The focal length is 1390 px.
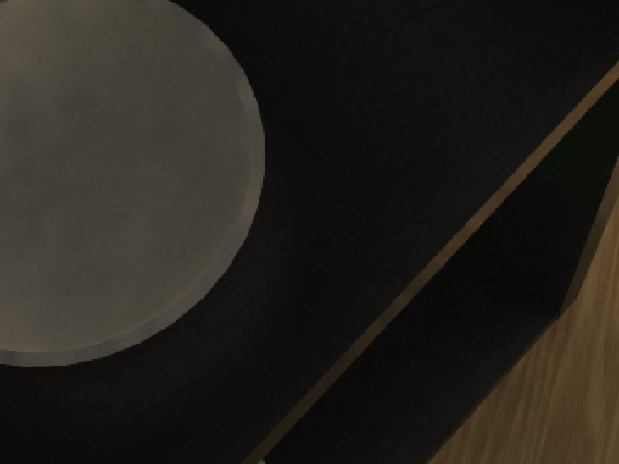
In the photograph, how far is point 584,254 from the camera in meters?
0.503

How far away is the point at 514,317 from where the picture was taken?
1.848 feet

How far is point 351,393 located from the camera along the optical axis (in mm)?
557

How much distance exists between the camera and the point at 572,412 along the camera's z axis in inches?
22.13

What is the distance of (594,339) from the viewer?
22.51 inches

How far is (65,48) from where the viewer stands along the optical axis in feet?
1.049

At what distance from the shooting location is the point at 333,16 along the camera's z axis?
0.331 metres

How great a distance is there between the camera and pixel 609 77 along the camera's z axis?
0.327 metres
